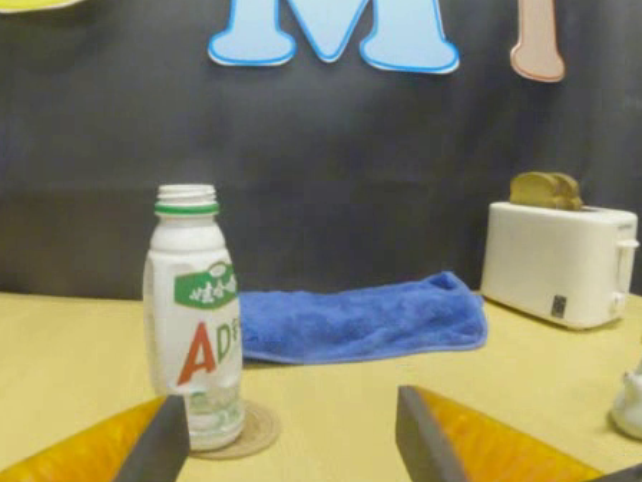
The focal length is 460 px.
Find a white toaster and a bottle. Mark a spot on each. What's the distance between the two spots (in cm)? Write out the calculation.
White toaster: at (558, 251), depth ≈ 53.4 cm
Bottle: at (188, 304), depth ≈ 26.9 cm
Offset across the image ≈ 41.5 cm
Depth offset = 53.4 - 26.9 = 26.5 cm
Distance = √(offset across the image² + depth offset²) = √(41.5² + 26.5²) = 49.2 cm
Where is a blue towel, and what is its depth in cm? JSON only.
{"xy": [399, 319], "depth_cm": 51.4}
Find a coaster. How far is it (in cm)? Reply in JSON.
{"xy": [258, 433], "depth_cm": 31.7}
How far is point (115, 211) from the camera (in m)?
0.614
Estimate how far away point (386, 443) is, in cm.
30.5
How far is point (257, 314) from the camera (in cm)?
50.8
